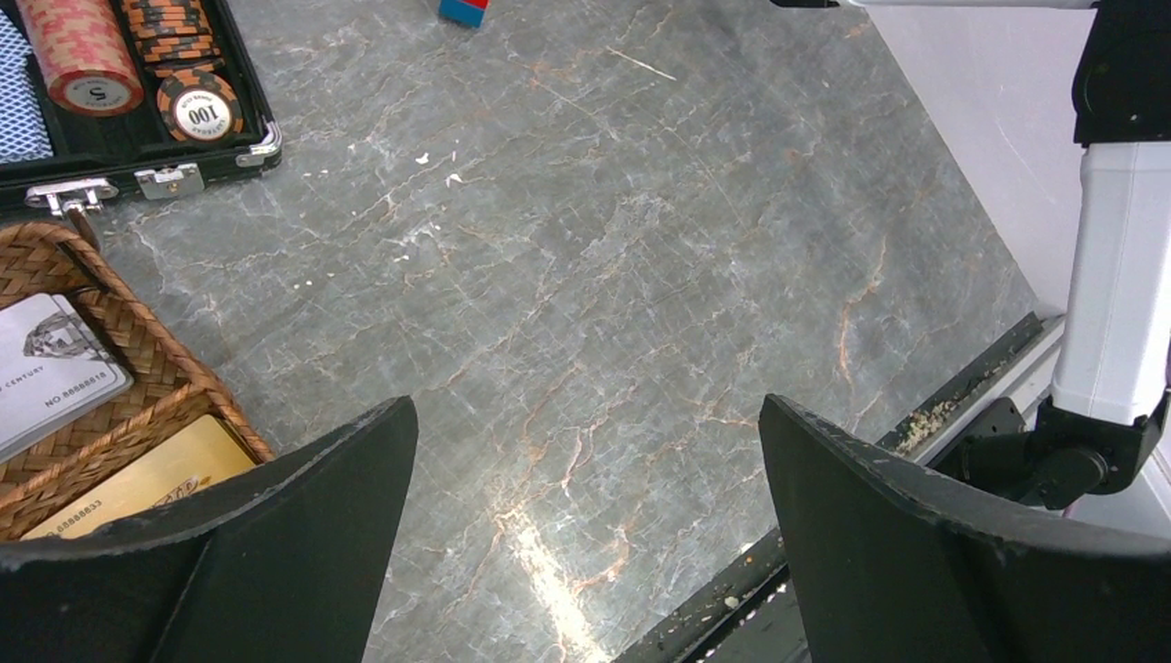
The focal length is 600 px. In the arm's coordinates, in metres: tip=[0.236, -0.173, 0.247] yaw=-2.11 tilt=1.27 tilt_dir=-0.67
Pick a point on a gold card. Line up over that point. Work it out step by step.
Gold card: at (200, 456)
Where the gripper would land: (436, 496)
Offset right in the picture ≈ -0.119 m
Offset up in the picture ≈ 0.012 m
Picture right, in the arm's axes = (cos(yaw), sin(yaw)) = (cos(-2.11), sin(-2.11)) = (-0.513, -0.858)
Picture up, in the arm's axes = (-sin(yaw), cos(yaw)) = (0.858, -0.513)
Move = offset right × picture right + offset up × picture up = -0.119 × (-0.513, -0.858) + 0.012 × (0.858, -0.513) = (0.071, 0.096) m
Target = tip + move = (0.236, -0.173) + (0.071, 0.096) = (0.307, -0.077) m
Length of the move = √(0.071² + 0.096²) = 0.119 m
Lined up before the move (within 0.02 m)? 0.119 ≥ 0.02, so no
